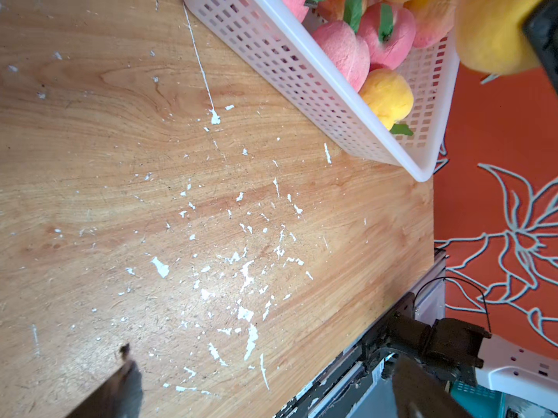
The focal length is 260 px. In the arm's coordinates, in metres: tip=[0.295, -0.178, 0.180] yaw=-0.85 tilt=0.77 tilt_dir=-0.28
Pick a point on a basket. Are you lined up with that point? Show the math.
Basket: pixel (258, 26)
Where the gripper would land, going straight down: (138, 278)
Offset right in the picture ~ 0.070 m
Offset up in the picture ~ 0.178 m
Picture right, in the arm's axes = (cos(yaw), sin(yaw)) = (cos(-0.85), sin(-0.85)) = (0.660, -0.751)
Picture up, in the arm's axes = (-sin(yaw), cos(yaw)) = (0.751, 0.660)
Move = offset right * picture right + offset up * picture up = 0.070 * (0.660, -0.751) + 0.178 * (0.751, 0.660) = (0.180, 0.065) m
Target = tip + move = (0.295, -0.178) + (0.180, 0.065) = (0.475, -0.113) m
Distance to move = sqrt(0.180**2 + 0.065**2) = 0.191 m
Lined up (within 0.02 m)? 0.191 >= 0.02, so no
